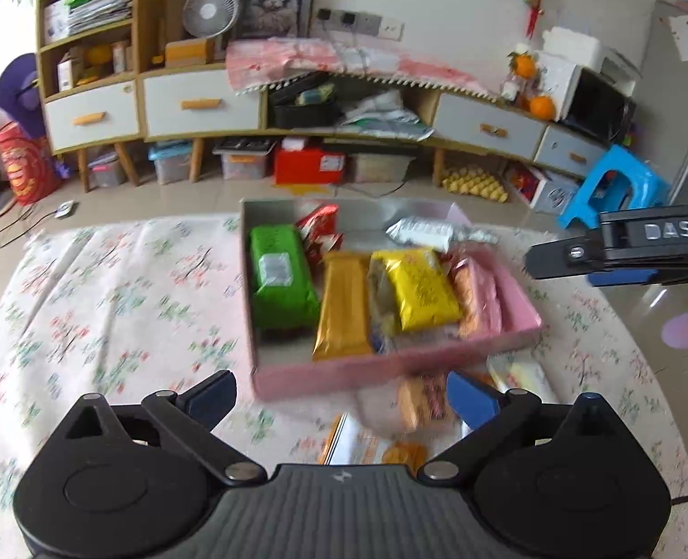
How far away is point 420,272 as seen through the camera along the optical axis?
287 millimetres

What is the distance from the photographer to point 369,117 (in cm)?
96.9

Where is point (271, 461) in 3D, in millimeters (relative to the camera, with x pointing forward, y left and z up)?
(195, 48, -120)

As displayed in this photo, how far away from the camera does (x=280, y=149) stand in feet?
3.347

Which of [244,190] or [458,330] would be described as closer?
[458,330]

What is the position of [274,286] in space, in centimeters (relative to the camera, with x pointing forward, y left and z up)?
(24.9, 5.2, -0.5)

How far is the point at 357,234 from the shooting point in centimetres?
38.4

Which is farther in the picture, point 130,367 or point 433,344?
point 433,344

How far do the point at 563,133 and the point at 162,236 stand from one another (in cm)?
140.6

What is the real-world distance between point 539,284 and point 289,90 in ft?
2.741

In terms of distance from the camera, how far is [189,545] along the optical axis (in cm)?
3.6

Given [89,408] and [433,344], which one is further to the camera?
[433,344]

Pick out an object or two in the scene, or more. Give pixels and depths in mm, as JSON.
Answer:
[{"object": "silver pack", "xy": [425, 232], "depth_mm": 320}, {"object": "pink cardboard box", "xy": [344, 371], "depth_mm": 219}, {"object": "pink pack", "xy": [480, 299], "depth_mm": 287}, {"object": "blue stool", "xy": [615, 187], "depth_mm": 1178}, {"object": "orange pack", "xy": [344, 304], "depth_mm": 253}, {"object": "pale pack", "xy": [520, 376], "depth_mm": 262}]

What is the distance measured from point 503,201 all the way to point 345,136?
70.4 centimetres

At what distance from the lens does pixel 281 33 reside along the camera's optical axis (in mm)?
928

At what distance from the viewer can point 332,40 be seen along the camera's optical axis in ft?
3.122

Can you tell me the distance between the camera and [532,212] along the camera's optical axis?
1.261 m

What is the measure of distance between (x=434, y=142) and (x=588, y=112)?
0.710m
